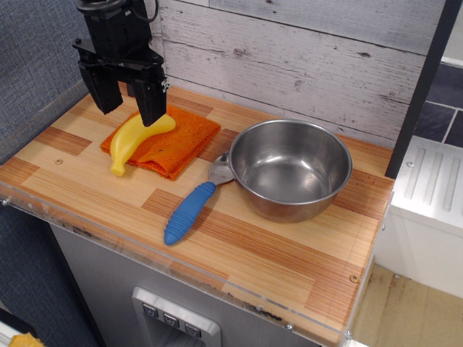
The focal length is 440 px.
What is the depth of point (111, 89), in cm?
43.0
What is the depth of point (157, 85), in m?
0.37
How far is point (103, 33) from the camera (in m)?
0.36
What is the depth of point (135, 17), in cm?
37.4
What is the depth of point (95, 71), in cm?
40.8
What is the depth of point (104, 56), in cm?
37.8
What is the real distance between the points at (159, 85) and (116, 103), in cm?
8.8
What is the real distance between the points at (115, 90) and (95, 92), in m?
0.02
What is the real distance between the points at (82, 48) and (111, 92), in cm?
5.1
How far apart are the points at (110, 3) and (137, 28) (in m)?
0.04
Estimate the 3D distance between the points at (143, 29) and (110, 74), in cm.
5.1
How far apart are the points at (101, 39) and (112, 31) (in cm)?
1.6
